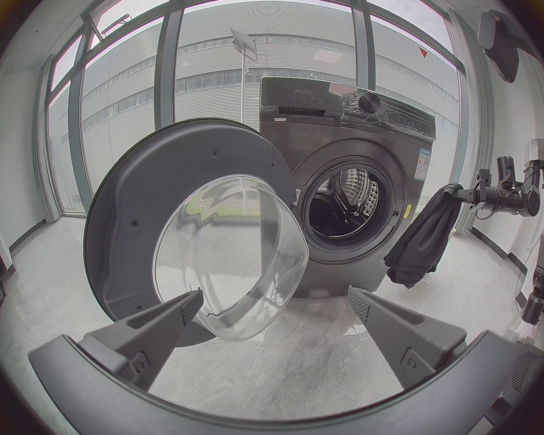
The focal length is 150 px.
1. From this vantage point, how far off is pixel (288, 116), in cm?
35.1 centimeters
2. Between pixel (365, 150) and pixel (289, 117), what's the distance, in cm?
24.0 centimeters
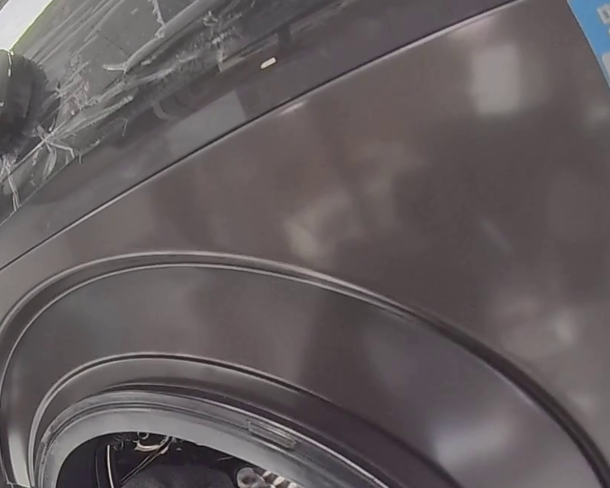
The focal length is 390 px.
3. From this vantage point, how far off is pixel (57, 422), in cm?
19.3 centimeters
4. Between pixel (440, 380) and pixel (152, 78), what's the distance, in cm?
14.7 centimeters
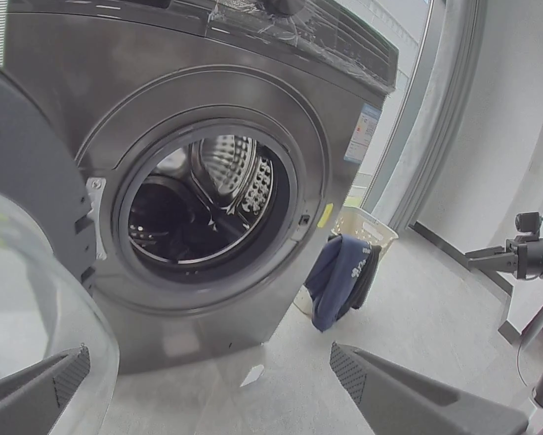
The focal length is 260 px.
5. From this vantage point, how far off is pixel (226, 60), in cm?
27.7 centimeters
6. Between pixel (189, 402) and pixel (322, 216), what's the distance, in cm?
54.5 centimeters
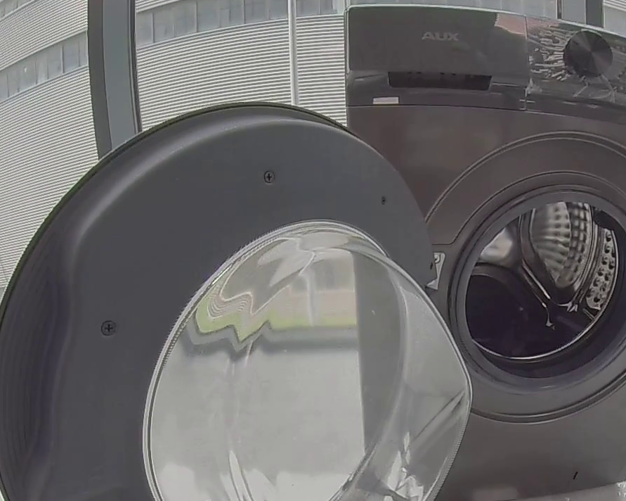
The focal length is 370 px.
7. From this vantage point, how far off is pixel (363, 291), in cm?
30.7 centimeters
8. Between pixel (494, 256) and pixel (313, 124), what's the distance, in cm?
58.7 centimeters
